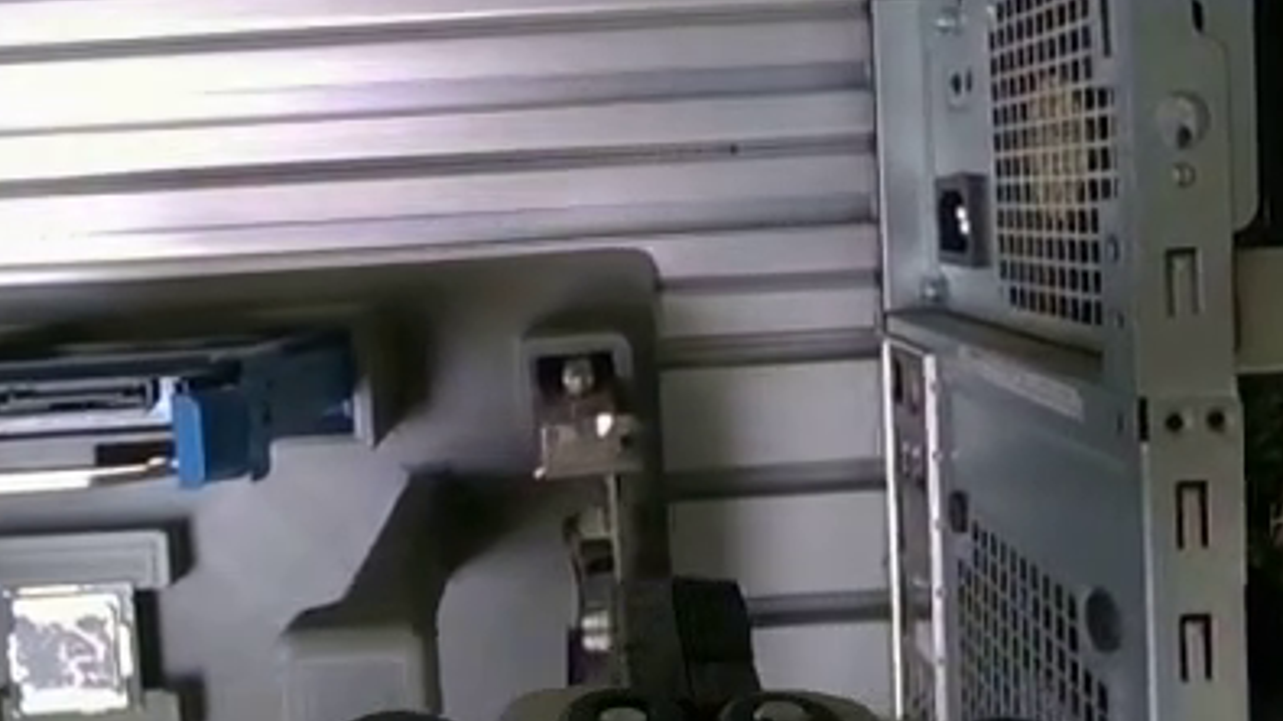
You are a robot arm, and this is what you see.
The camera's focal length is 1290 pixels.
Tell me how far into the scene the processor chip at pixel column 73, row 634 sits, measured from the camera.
36.3 cm, roughly.
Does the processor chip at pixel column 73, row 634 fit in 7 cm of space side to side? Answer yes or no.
Yes.
